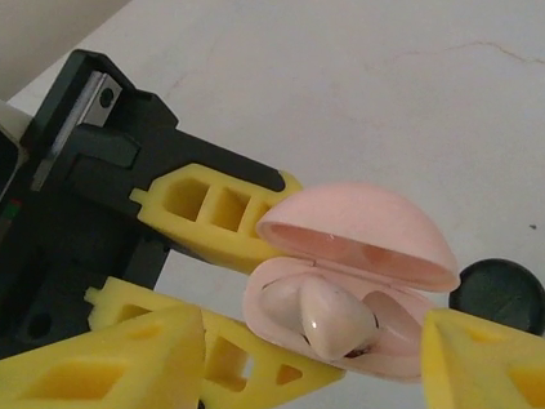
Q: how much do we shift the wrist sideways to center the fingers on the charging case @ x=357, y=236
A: Right: 1.0 cm.
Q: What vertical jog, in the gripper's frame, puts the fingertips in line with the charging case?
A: Up: 0.7 cm.
